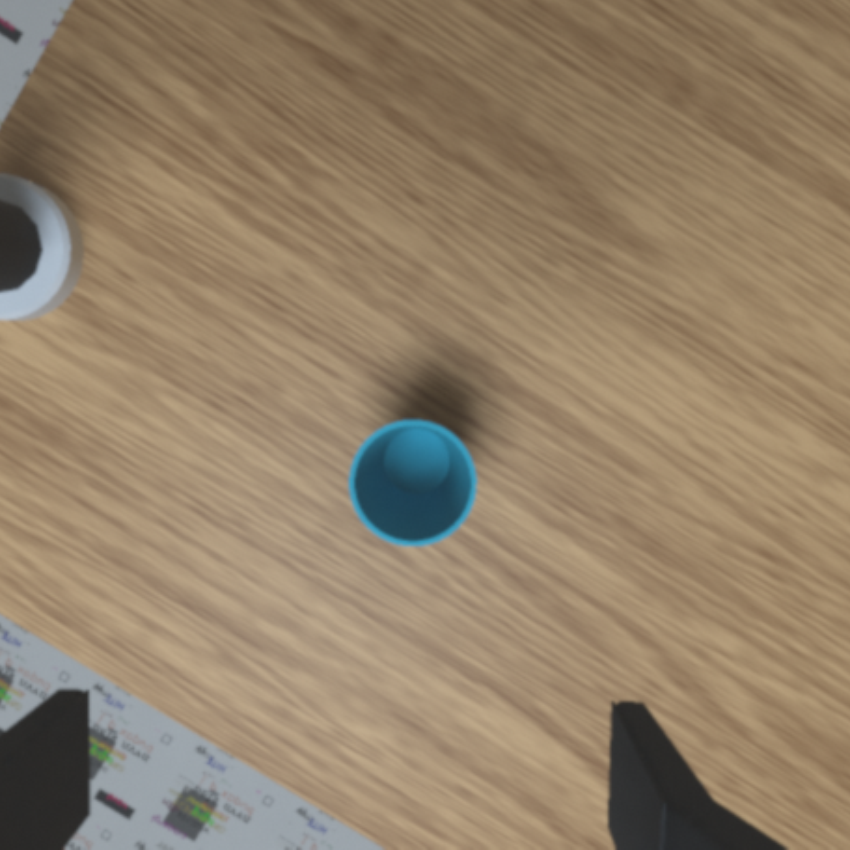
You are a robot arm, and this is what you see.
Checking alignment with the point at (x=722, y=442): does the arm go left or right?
Right
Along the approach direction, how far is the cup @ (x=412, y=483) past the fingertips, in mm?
Around 339 mm
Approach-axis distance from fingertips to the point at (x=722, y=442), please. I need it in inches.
Around 13.5 in
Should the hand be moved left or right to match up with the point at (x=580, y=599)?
Right
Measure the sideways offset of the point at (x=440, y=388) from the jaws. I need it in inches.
Right: 0.7 in
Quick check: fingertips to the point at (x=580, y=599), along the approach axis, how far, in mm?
Around 345 mm
